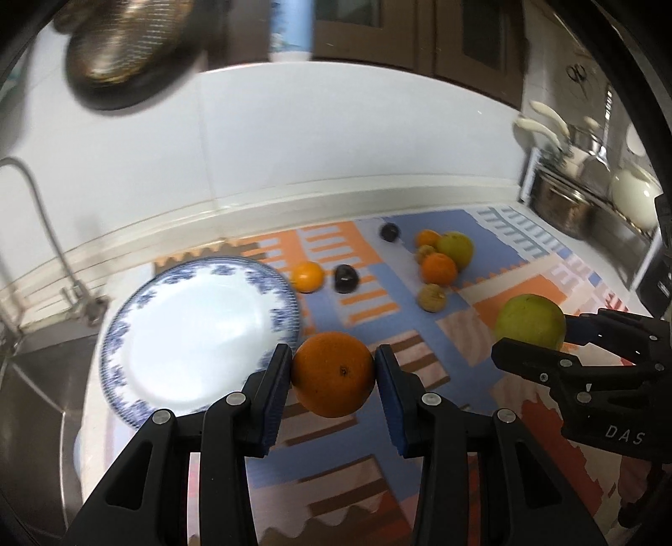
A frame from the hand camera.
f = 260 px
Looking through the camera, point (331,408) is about 0.102 meters away.
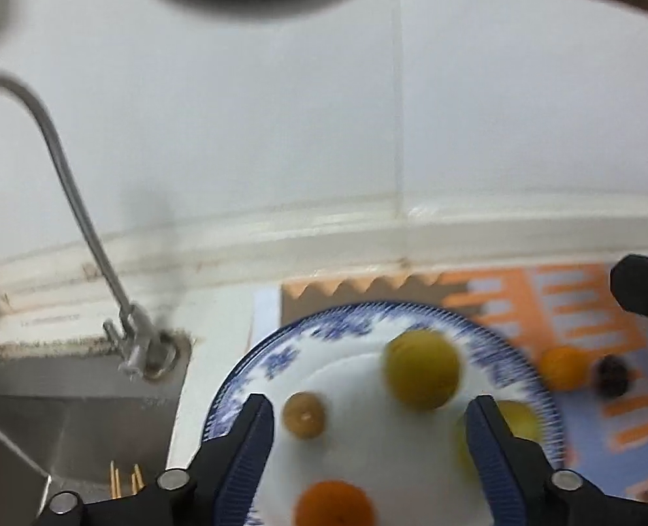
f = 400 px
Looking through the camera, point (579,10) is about 0.220 meters away.
